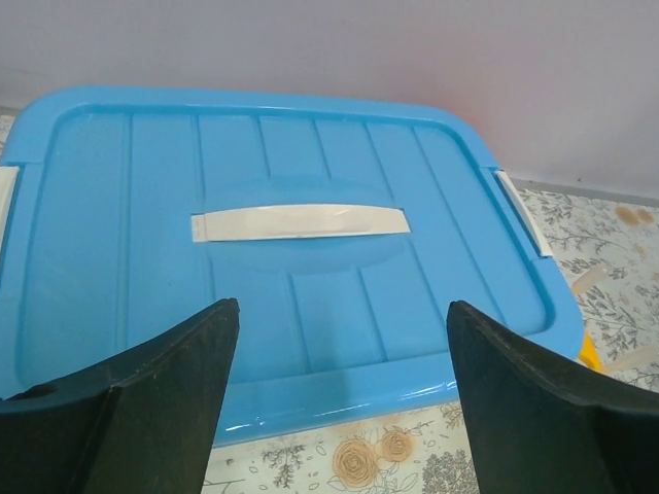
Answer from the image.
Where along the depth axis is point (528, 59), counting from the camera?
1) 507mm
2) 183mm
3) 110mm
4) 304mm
1
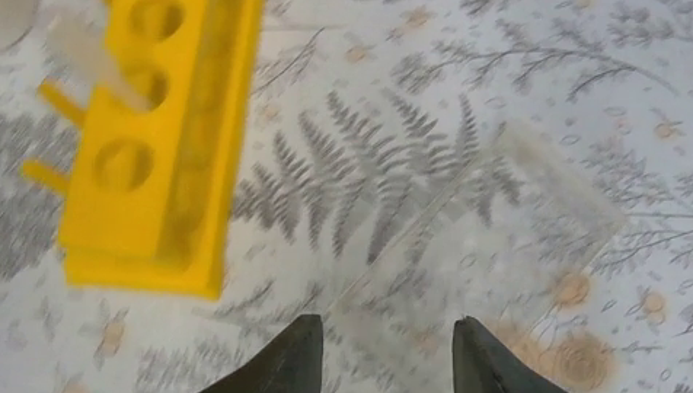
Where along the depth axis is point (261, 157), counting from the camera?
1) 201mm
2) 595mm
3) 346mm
3
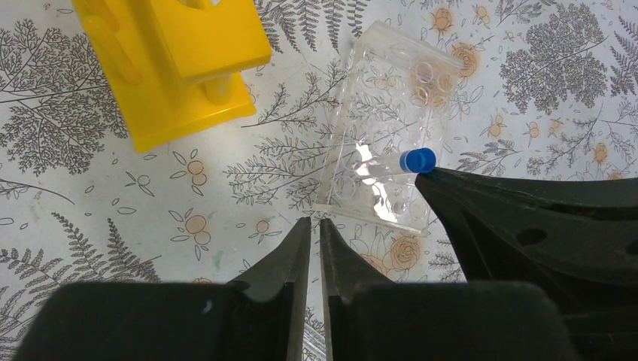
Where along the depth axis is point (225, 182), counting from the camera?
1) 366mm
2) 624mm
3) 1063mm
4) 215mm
4
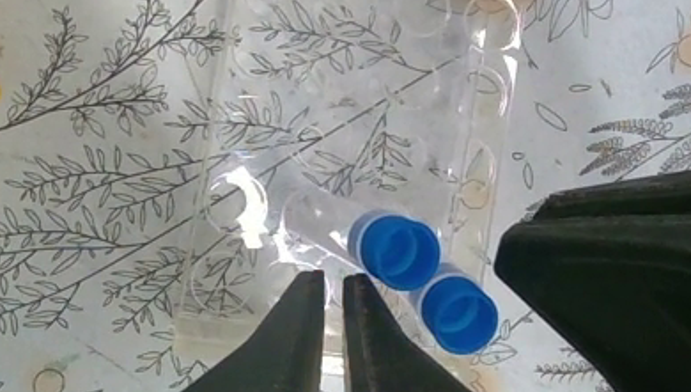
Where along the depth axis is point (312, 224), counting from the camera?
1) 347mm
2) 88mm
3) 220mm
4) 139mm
3
